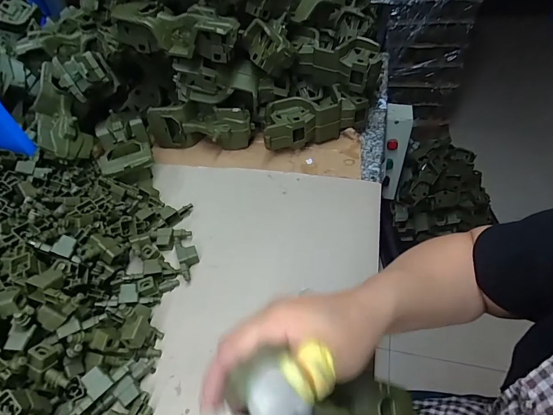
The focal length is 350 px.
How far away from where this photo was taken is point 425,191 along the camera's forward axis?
1.110m

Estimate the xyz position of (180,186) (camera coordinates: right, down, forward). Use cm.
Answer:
(-14.9, -3.2, 54.7)

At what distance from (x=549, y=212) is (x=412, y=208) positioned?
848 mm

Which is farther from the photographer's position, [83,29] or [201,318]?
[83,29]

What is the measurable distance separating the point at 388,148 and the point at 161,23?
2.416 feet

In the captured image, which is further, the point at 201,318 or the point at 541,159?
the point at 541,159

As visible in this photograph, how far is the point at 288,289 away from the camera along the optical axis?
422 mm

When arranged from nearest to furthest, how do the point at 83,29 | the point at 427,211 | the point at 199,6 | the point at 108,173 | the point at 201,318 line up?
the point at 201,318 < the point at 199,6 < the point at 108,173 < the point at 83,29 < the point at 427,211

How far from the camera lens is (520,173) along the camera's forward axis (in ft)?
6.516

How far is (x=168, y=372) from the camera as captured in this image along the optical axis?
0.367m

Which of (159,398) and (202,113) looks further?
(202,113)

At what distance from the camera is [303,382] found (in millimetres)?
199

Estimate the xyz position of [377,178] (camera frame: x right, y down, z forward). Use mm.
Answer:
(158, -46, 551)

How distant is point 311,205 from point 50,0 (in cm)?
81.2

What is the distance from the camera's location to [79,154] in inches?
21.81

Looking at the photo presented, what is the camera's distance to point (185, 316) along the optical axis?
41.1 cm

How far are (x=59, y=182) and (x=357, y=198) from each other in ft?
1.446

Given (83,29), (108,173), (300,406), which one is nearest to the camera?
(300,406)

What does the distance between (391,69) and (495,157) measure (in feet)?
2.949

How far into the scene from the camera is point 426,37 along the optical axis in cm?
153.8

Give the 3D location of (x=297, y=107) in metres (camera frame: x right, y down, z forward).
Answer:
(0.034, -0.161, 0.571)

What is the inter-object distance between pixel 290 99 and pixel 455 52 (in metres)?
1.541

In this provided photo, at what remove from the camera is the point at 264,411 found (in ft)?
0.602
